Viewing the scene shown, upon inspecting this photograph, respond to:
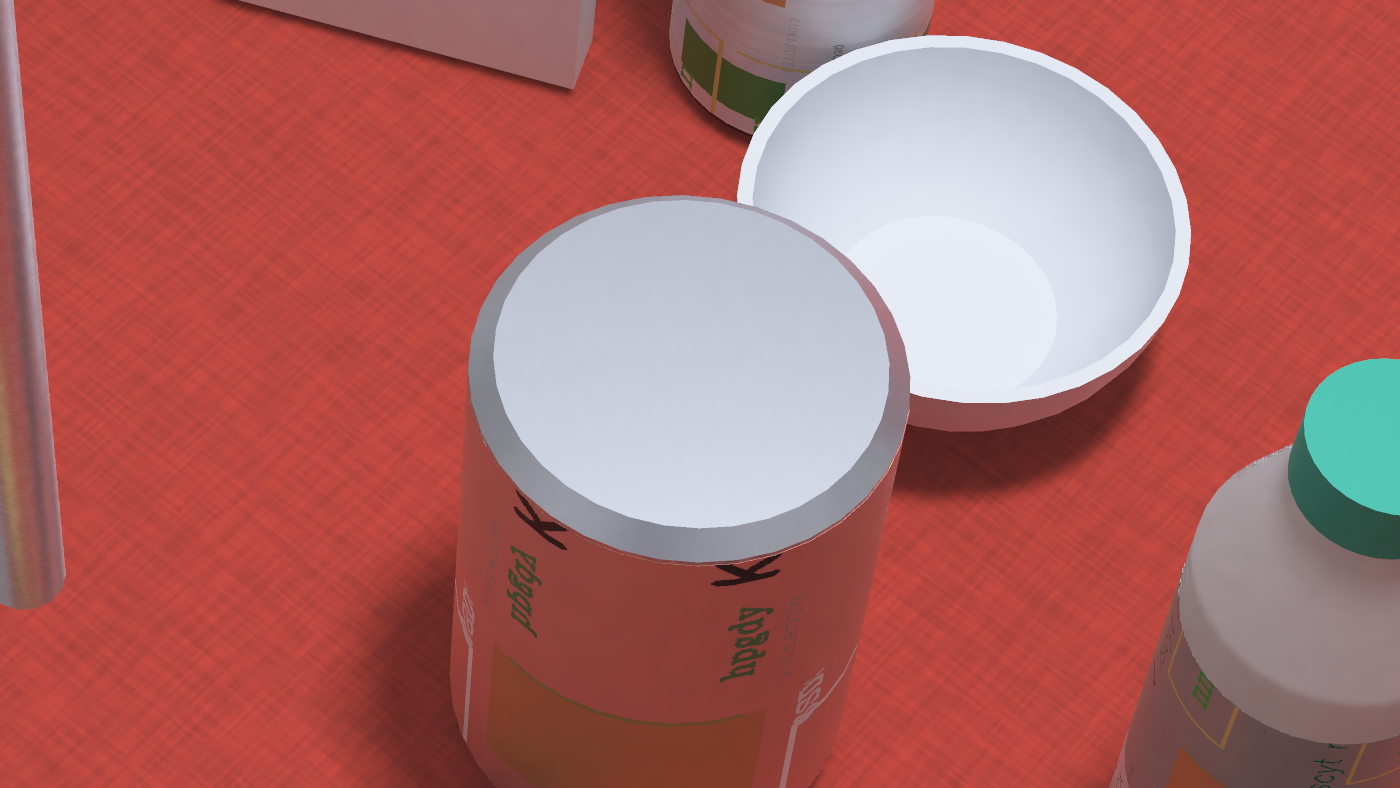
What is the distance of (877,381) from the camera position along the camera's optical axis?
683 millimetres

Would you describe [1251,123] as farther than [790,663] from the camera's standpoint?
Yes

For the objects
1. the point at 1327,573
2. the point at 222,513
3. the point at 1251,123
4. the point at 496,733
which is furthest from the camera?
the point at 1251,123

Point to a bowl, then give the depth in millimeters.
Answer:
[983, 217], 836 millimeters

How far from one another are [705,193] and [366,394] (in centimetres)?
8.5

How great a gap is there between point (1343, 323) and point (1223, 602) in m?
0.169

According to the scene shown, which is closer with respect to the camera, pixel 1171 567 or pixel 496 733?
pixel 496 733

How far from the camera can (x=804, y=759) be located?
2.443 ft

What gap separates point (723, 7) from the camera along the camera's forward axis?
0.817 m

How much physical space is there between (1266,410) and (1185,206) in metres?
0.048

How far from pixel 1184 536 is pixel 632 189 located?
134mm

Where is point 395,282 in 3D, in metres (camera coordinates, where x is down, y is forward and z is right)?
(-0.022, 0.821, -0.061)

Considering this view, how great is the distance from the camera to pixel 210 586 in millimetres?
778

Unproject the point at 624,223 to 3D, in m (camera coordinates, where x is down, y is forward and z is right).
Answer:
(-0.029, 0.697, -0.013)

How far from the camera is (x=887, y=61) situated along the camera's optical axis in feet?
2.687

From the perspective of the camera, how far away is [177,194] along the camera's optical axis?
829 mm

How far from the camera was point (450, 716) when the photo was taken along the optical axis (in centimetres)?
76.7

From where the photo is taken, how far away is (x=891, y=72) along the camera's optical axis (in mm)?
822
